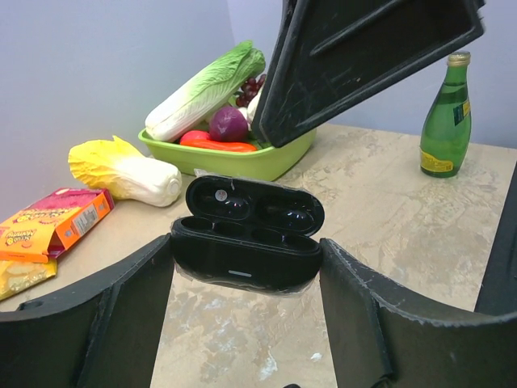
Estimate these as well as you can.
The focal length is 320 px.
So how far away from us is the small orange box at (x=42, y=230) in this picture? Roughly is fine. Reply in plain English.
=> 46 cm or so.
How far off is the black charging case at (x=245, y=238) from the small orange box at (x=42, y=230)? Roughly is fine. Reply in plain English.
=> About 45 cm.
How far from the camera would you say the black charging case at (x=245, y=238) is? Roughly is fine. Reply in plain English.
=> The black charging case at (x=245, y=238) sits about 13 cm away.
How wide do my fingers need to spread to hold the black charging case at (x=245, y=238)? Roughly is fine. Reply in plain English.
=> It's about 6 cm across.
